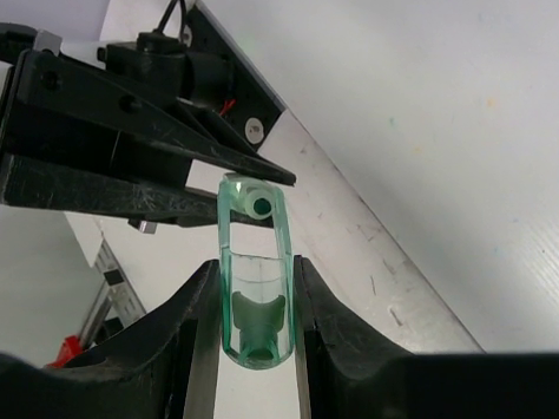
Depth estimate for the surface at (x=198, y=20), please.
559 mm
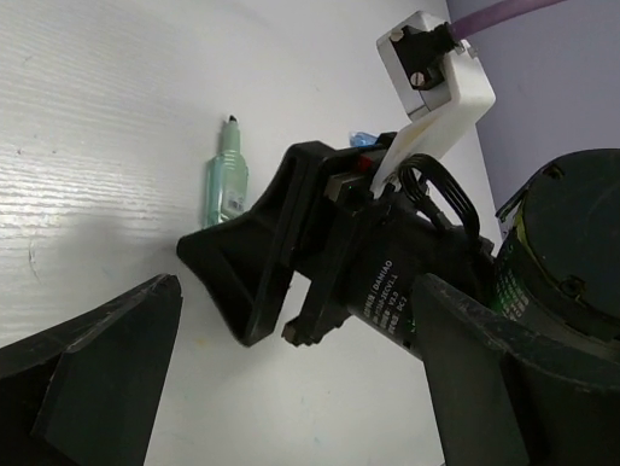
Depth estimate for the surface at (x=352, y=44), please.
495 mm
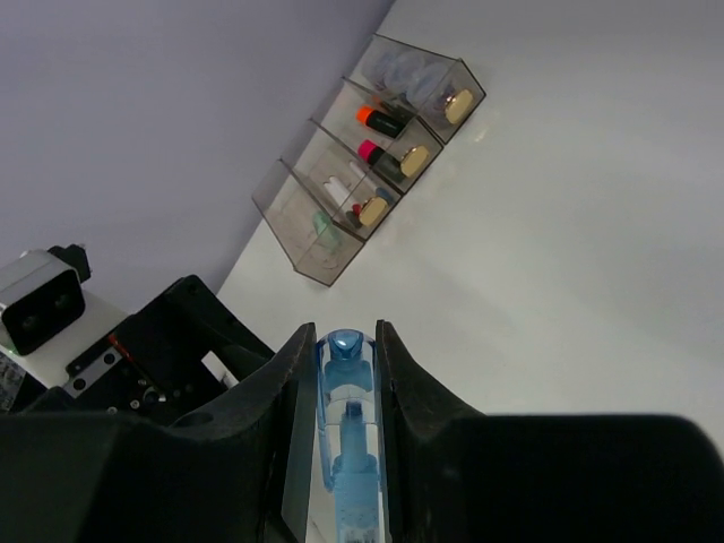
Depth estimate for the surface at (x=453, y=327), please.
450 mm
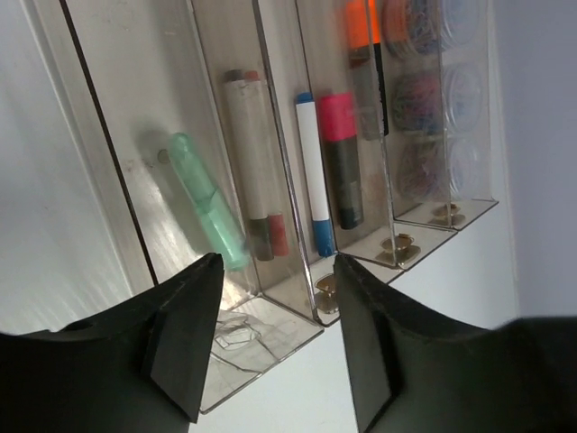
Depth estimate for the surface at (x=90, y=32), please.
165 mm
